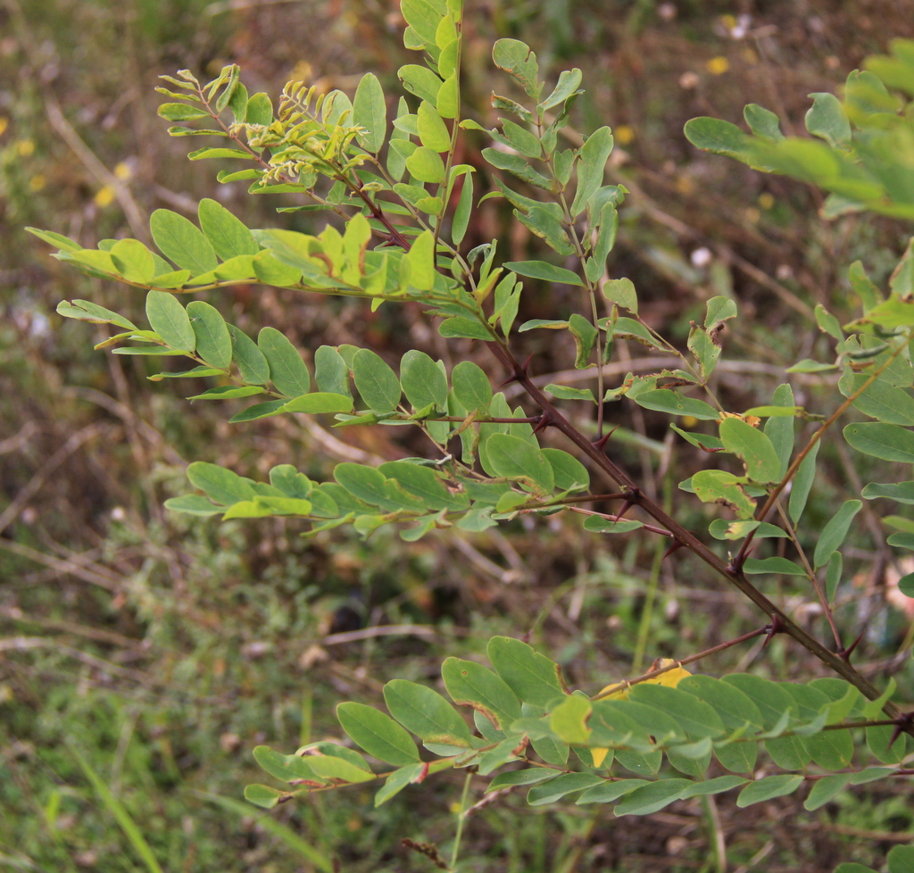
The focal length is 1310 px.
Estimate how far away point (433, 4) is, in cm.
44.0
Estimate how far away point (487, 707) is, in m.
0.44
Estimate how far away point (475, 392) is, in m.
0.44
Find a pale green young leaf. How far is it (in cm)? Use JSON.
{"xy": [782, 427], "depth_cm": 45.2}
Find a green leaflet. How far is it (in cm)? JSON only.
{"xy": [426, 714], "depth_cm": 43.6}
